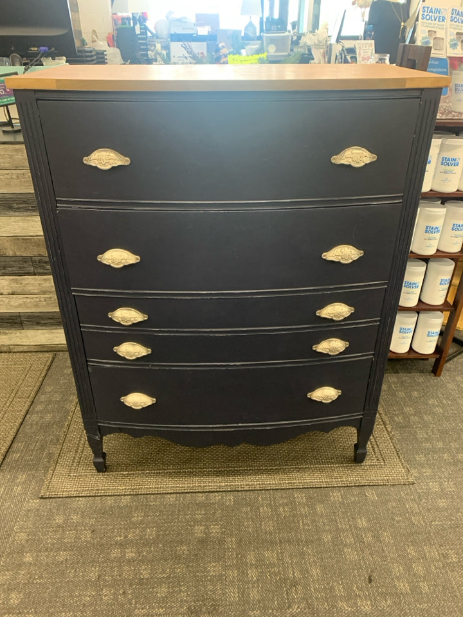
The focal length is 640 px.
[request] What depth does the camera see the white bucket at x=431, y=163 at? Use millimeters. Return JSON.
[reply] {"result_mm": 1951}
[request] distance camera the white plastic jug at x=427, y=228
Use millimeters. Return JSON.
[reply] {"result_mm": 2020}
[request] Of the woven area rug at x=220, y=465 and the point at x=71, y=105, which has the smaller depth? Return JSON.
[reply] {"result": "point at x=71, y=105"}
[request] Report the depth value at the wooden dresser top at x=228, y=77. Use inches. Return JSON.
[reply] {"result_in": 56.7}
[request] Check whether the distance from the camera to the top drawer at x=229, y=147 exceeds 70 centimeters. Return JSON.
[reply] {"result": true}
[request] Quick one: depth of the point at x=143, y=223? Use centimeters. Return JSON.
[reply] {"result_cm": 145.8}
